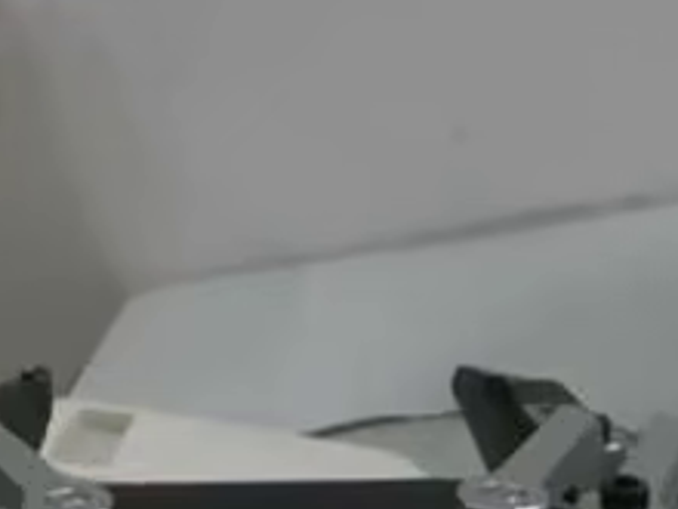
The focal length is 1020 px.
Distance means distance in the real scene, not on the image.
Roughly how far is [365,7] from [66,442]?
39.2 centimetres

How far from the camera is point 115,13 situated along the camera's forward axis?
2.184 feet

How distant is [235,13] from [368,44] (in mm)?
90

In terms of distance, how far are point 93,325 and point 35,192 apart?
0.108 metres

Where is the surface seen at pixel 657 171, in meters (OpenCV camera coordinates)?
(0.202, -0.055, 0.680)

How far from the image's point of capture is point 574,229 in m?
0.673

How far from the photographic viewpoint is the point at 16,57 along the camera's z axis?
2.232 feet

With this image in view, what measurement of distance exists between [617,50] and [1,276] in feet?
1.502

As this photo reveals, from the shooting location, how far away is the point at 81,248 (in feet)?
2.377

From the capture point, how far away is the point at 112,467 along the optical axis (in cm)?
34.0

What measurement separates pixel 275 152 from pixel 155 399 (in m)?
0.204

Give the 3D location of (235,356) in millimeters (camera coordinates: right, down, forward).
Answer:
(-62, 58, 597)

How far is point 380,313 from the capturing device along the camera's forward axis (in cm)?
61.4

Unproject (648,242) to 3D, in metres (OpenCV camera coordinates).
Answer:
(0.180, -0.009, 0.631)

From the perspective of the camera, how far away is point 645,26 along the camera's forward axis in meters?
0.650

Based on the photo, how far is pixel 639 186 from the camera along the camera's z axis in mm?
684

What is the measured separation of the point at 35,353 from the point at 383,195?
0.949ft

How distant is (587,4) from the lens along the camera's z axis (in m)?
0.647
